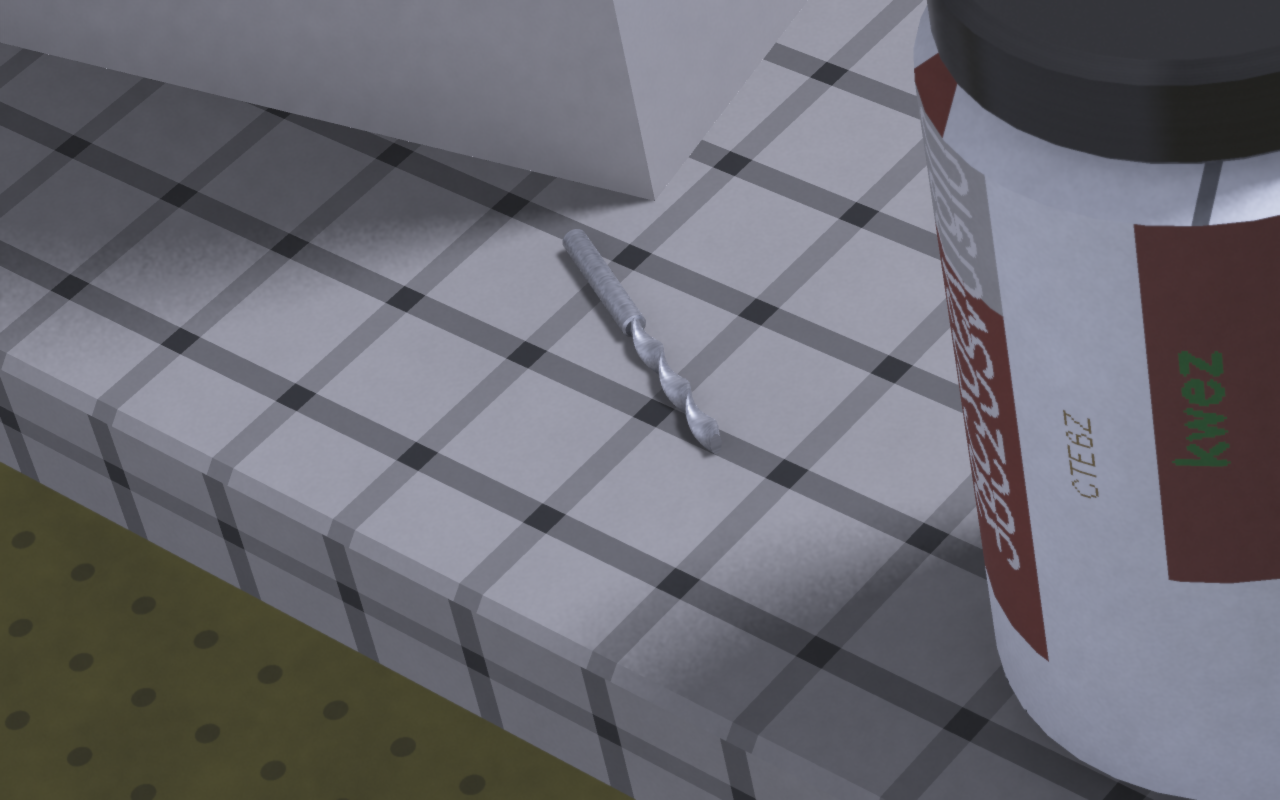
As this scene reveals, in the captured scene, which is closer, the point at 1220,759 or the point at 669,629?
the point at 1220,759

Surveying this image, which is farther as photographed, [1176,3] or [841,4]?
[841,4]

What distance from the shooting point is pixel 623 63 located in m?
0.597

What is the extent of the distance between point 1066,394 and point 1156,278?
0.025 meters

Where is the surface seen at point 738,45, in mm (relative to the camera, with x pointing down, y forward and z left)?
(-57, 629, -16)

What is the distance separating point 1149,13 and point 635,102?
0.182m

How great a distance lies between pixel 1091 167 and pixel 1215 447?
0.041 metres

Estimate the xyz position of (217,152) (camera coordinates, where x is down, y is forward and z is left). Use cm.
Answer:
(-4.1, 64.3, 7.0)

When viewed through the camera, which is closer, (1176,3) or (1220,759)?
(1176,3)

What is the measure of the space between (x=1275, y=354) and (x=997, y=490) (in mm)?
53

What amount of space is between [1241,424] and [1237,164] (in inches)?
1.43

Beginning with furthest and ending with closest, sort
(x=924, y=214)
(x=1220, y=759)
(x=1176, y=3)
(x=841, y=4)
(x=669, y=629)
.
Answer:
(x=841, y=4), (x=924, y=214), (x=669, y=629), (x=1220, y=759), (x=1176, y=3)

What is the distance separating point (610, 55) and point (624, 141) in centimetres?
1.8

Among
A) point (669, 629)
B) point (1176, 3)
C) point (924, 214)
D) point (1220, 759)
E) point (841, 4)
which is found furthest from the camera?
point (841, 4)

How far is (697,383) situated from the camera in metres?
0.584

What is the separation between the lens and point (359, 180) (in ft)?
2.073

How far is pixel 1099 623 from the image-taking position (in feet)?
1.597

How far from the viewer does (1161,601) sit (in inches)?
18.82

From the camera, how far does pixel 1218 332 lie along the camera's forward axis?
1.458 feet

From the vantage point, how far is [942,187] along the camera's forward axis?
460mm

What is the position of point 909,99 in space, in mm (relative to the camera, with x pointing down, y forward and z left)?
(-48, 624, -43)

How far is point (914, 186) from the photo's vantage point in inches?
23.95

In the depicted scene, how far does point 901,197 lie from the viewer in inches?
23.90
